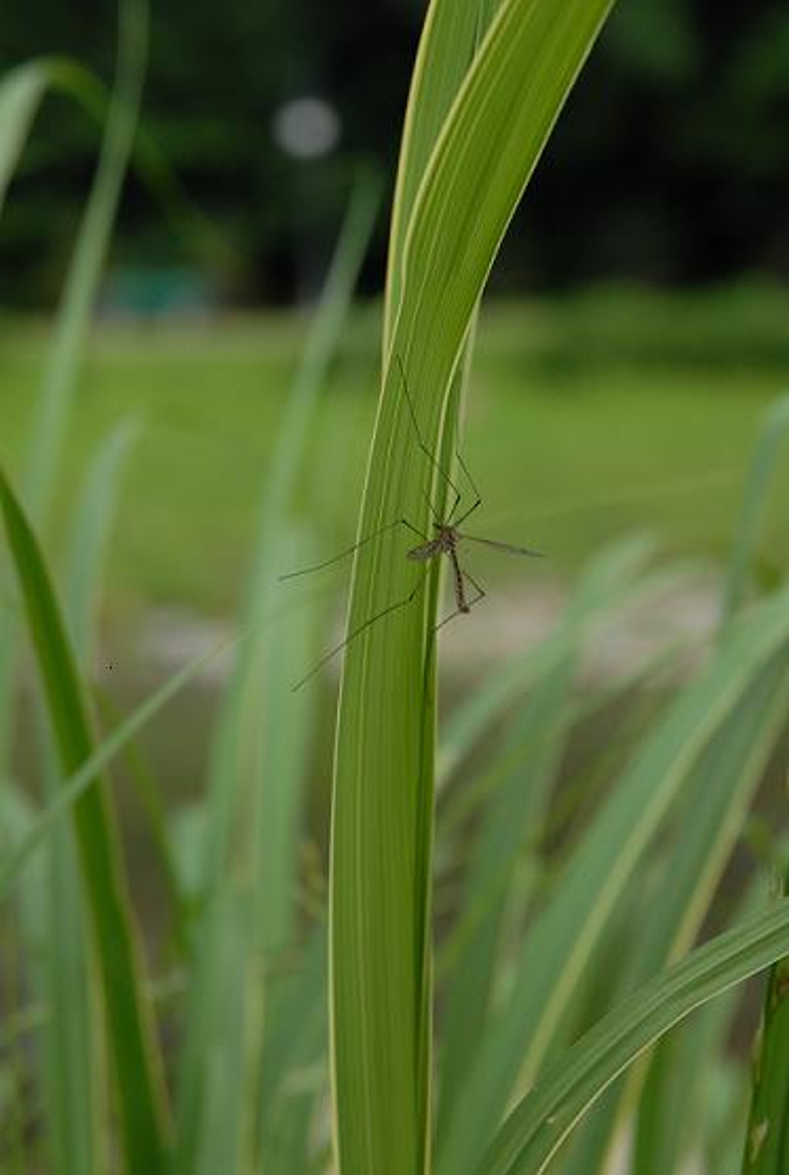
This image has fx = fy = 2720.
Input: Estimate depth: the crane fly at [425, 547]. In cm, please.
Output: 47.5
